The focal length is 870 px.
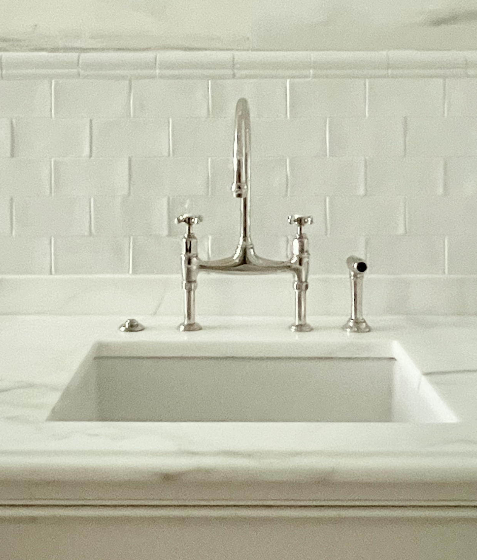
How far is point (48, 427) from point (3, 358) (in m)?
0.36

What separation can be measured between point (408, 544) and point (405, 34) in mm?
1006

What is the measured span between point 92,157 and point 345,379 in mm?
626

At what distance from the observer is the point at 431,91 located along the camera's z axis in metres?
1.61

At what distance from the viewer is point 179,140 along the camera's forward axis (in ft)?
5.33

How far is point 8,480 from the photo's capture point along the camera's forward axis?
911 millimetres

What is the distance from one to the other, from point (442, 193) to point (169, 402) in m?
0.64

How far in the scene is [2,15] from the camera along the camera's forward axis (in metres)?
1.60

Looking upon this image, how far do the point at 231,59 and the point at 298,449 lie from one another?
91 centimetres

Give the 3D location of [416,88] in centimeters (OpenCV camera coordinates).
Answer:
(33, -36, 161)

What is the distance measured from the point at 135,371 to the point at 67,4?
0.70 meters

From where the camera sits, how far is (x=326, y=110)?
1613 millimetres

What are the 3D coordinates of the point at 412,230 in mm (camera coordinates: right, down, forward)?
(329, -96, 1636)

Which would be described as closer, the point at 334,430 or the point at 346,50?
the point at 334,430

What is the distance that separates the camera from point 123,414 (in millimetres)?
1448

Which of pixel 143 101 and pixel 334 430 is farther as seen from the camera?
pixel 143 101

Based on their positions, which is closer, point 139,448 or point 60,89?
point 139,448

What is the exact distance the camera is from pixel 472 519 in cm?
92

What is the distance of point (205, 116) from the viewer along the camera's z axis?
5.31 feet

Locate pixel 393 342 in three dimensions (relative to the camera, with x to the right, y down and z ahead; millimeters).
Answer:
(255, 101, 1438)

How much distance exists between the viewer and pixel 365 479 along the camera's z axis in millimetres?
897
